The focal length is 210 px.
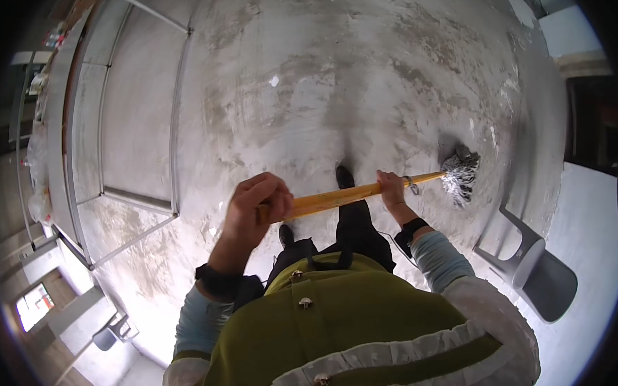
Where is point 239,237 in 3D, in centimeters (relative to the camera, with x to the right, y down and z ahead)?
(-8.8, 5.7, 25.9)

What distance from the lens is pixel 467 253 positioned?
44.87 inches

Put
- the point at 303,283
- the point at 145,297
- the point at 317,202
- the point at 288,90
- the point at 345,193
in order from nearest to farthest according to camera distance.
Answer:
1. the point at 303,283
2. the point at 317,202
3. the point at 345,193
4. the point at 288,90
5. the point at 145,297

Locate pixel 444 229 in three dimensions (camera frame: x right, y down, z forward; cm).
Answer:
(85.5, 23.1, 114.0)

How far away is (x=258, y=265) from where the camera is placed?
1274mm

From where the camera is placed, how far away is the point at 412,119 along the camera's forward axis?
1035 mm

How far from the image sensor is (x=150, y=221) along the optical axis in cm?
135.0

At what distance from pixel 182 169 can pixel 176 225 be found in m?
0.427

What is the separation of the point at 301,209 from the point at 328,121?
859mm

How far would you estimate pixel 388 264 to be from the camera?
1.629ft

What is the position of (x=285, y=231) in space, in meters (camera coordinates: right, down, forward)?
(-0.133, 0.217, 1.182)

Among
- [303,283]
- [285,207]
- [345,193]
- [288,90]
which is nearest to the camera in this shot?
[303,283]

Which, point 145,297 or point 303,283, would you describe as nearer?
point 303,283

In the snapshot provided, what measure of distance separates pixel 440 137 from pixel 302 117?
0.801m

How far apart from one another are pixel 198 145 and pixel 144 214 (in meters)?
0.828

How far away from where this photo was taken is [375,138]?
1.079 m

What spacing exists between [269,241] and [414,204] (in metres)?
0.893

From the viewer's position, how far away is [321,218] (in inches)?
47.82

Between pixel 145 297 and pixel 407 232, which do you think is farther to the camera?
pixel 145 297

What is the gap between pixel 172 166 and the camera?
116.7 centimetres

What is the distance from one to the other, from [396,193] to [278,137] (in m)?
0.812

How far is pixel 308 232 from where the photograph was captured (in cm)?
120.8

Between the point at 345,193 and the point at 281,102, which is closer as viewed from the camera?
the point at 345,193
